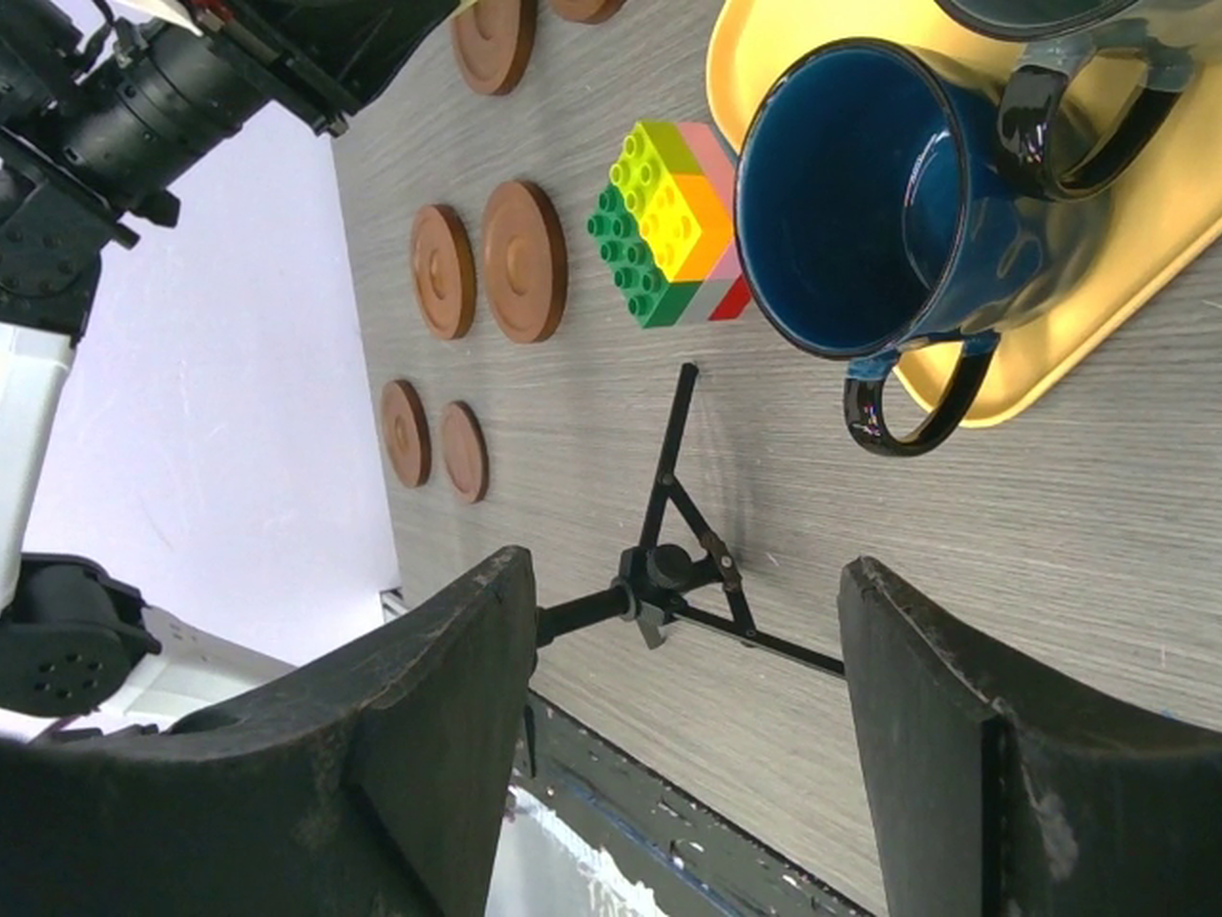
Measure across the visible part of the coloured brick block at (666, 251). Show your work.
Actual size ≈ 8.8 cm
Edge pixels: (651, 120), (675, 323)
Apparent size = √((675 − 651)² + (323 − 120)²) = 204 px
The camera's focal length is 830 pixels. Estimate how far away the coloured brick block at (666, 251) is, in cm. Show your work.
Distance = focal length × actual size ÷ apparent size = 830 × 8.8 ÷ 204 = 35.8 cm
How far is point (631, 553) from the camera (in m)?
0.41
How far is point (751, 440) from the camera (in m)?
0.42
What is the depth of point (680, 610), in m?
0.40
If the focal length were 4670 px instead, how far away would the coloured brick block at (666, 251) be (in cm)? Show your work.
Distance = focal length × actual size ÷ apparent size = 4670 × 8.8 ÷ 204 = 201.5 cm
